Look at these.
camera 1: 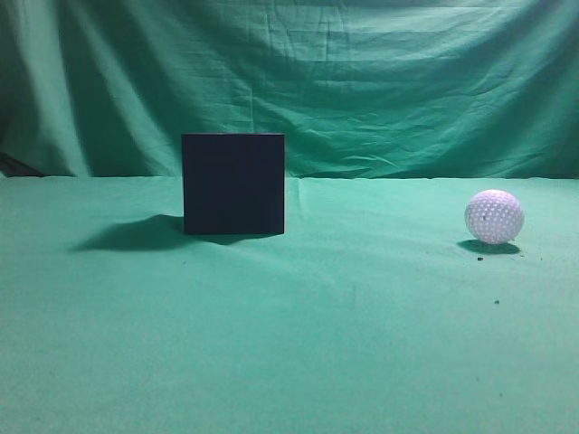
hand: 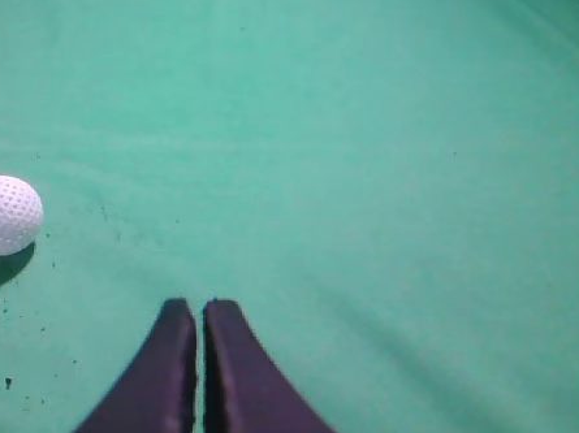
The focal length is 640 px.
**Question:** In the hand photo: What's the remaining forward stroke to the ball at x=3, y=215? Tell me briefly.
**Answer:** 0.165 metres in the pointing direction.

